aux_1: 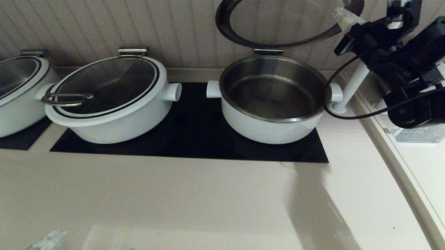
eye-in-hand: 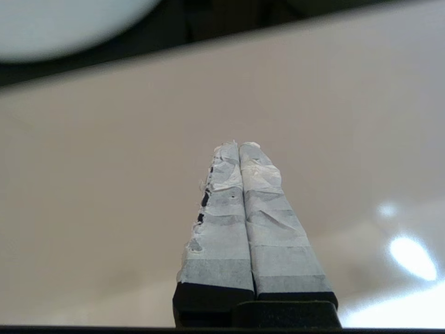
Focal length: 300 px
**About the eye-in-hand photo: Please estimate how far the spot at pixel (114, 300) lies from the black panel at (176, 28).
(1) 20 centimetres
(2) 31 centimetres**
(2)

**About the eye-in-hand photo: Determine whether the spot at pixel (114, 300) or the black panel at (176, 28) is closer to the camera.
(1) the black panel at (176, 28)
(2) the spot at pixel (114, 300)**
(2)

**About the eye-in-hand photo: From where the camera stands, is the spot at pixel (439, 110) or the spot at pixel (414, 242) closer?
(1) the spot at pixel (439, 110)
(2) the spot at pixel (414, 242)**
(2)

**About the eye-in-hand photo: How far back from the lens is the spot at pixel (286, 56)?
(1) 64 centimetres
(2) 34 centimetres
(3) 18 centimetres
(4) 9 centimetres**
(2)

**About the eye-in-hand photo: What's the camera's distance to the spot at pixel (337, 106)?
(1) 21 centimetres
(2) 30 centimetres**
(2)

